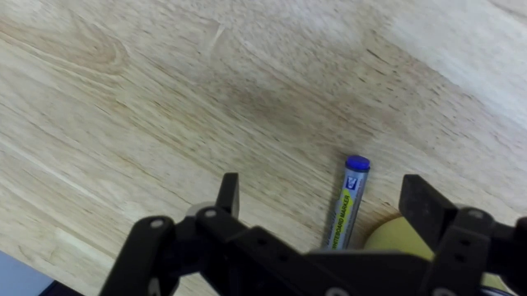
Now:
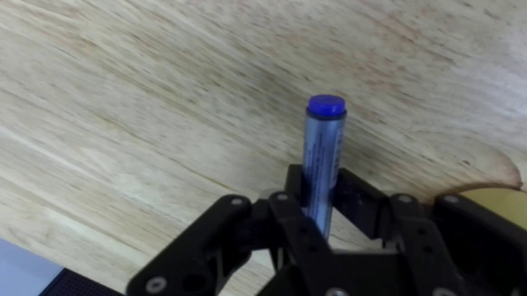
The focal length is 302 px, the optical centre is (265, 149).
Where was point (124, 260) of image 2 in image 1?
hidden
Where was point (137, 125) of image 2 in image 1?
[148, 165]
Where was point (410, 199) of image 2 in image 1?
on the gripper
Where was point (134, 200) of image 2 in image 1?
hidden
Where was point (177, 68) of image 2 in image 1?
[185, 126]
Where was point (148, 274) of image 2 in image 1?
on the gripper
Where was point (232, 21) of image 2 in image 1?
[227, 98]
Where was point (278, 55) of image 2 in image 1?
[257, 123]
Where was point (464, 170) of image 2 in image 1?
[386, 209]
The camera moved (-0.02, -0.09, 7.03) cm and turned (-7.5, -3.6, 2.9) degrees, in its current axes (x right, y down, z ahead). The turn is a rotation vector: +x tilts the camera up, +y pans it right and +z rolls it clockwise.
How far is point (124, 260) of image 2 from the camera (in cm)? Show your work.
Match in image 1: hidden, so can't triangulate
Estimated depth ~ 27.2 cm
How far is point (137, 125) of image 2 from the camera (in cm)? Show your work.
Match in image 1: (148, 165)
Lens distortion: small
Without the rotation = (148, 165) rotated by (7.5, 3.6, -2.9) degrees = (169, 131)
Parallax in x = 169 - 137 = 32 px
Pixels from centre = 169 - 265 = -96 px
Depth = (focal length * move right - pixels from centre * move ahead) / parallax = (302 * (-0.02) - (-96) * 7.03) / 32 = (-6.04 - (-674.88)) / 32 = 668.84 / 32 = 20.9 cm
